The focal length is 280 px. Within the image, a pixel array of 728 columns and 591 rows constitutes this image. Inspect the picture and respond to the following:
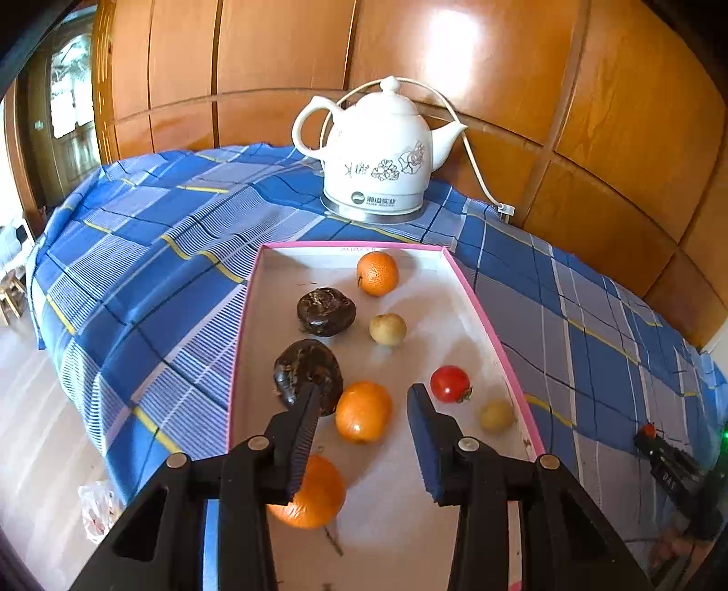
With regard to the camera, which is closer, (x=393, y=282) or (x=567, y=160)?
(x=393, y=282)

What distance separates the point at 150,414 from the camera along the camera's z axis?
150 mm

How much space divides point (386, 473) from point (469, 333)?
0.14 meters

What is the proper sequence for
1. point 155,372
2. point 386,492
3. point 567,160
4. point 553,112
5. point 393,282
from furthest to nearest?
point 567,160 → point 553,112 → point 393,282 → point 155,372 → point 386,492

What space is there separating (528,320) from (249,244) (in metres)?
0.32

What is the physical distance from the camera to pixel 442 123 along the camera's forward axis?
1.286 ft

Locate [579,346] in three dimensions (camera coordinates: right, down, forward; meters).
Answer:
(0.261, 0.035, 0.259)

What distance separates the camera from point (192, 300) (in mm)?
219

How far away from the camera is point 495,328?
249 mm

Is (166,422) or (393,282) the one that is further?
(393,282)

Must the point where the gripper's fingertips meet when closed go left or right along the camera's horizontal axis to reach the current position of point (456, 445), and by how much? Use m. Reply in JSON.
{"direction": "right", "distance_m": 0.030}

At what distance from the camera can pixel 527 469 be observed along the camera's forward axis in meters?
0.07

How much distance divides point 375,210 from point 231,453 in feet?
1.09

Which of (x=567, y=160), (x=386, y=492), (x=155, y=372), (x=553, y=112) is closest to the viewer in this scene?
(x=386, y=492)

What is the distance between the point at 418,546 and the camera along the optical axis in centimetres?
12.0

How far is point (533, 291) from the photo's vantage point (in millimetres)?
306

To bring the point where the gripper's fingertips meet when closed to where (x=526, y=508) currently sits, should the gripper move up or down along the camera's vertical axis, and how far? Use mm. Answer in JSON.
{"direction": "down", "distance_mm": 21}

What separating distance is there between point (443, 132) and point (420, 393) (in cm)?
34.9

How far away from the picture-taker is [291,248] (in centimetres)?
25.5

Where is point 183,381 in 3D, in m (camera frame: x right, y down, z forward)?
(-0.133, 0.048, 0.174)

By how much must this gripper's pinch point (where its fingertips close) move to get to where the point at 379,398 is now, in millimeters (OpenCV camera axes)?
(10, 11, 24)

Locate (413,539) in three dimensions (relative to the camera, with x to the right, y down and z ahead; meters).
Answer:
(0.031, 0.130, 0.124)

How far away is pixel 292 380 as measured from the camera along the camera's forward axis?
14.9 cm

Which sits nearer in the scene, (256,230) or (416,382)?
(416,382)

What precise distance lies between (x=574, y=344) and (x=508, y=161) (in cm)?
33.5

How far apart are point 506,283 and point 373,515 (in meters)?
0.28

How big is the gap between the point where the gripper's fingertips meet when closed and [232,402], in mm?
76
